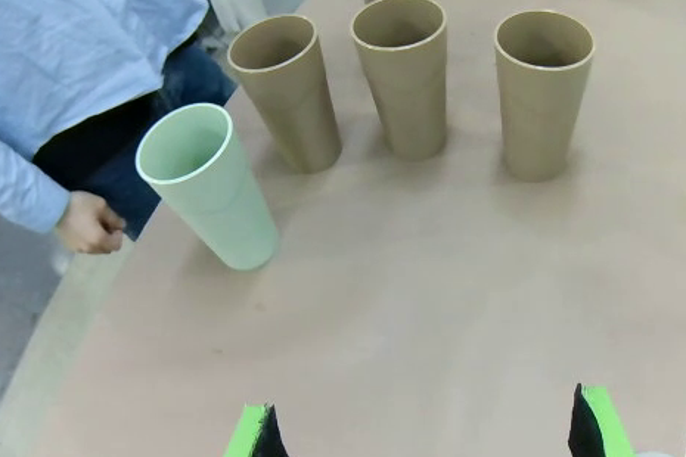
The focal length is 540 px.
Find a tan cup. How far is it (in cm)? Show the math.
Position in the image: (300, 93)
Edge pixels: (256, 104), (326, 86)
Size in pixels = sqrt((326 - 256)**2 + (104 - 86)**2) = 72 px
True size ~ 7.0 cm
Depth = focal length * true size / size in pixels = 540 * 7.0 / 72 = 52.5 cm
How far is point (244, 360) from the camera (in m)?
0.48
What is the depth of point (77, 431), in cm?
46.8
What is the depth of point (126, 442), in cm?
45.5
